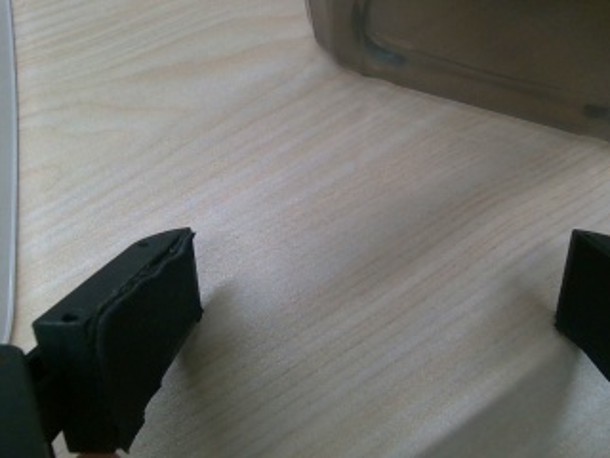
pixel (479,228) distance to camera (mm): 110
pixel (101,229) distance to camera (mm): 118
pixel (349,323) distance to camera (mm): 102
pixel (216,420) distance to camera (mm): 95
